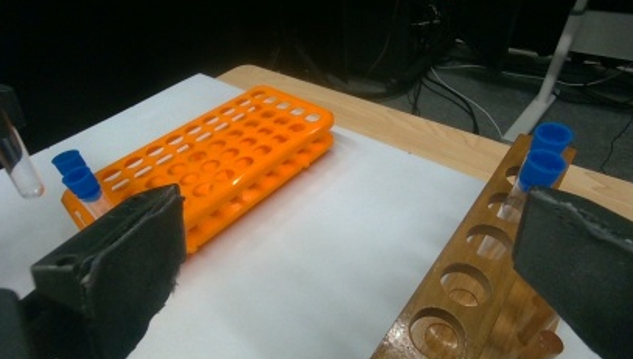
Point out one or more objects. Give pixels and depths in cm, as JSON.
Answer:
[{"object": "wooden rack", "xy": [484, 278], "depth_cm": 16.3}]

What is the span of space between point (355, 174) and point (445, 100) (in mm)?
1442

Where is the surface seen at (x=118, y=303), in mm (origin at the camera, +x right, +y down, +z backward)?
(-35, 22, -60)

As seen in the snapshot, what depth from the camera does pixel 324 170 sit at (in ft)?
1.183

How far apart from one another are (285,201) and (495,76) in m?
1.769

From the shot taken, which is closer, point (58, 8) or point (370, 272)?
point (370, 272)

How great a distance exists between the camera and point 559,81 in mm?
1584

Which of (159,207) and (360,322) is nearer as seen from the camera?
(159,207)

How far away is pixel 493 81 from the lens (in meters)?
1.693

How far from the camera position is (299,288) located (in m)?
0.262

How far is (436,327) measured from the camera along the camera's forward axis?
21.8cm

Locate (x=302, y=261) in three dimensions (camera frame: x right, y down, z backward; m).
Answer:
(-0.012, 0.068, -0.280)

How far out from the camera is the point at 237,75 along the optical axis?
0.604 meters

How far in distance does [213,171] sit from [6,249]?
220mm

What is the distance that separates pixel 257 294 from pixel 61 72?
97.3 cm

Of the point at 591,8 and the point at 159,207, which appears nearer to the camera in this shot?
the point at 159,207

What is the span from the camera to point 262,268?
0.914ft

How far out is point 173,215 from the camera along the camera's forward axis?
0.077 metres
